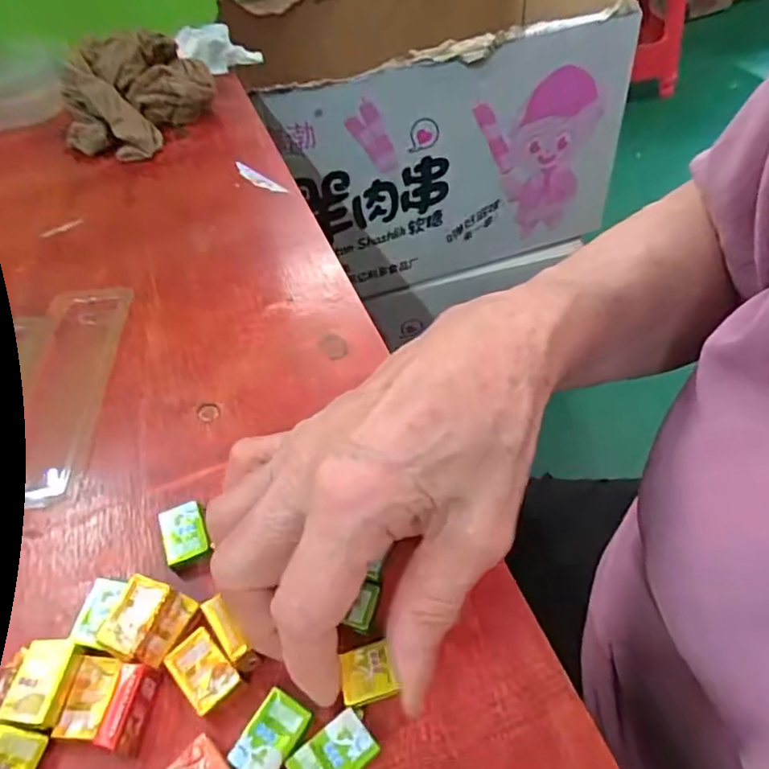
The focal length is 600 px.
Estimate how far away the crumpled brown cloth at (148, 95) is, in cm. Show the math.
Edge pixels: (62, 93), (215, 93)
True size ≈ 11.8 cm
Size in the image = 215 - 62 = 153 px
Depth = focal length × true size / size in the image = 600 × 11.8 / 153 = 46.3 cm
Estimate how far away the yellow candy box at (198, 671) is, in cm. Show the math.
Edge pixels: (180, 642), (222, 700)
True size ≈ 2.5 cm
Size in the image = √((222 - 180)² + (700 - 642)²) = 72 px
Depth = focal length × true size / size in the image = 600 × 2.5 / 72 = 20.8 cm
